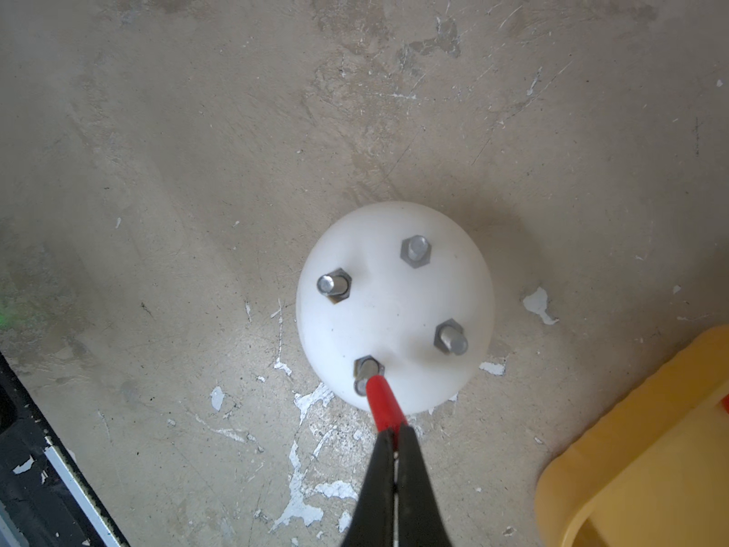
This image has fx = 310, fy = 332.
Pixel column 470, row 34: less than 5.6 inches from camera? no
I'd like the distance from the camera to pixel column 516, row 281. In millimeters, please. ~240 millimeters
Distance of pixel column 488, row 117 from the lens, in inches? ~9.8 inches
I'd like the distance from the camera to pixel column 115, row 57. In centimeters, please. ~29.0 centimeters
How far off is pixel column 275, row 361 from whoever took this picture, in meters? ~0.262 meters
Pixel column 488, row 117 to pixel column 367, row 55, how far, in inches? ~4.5 inches
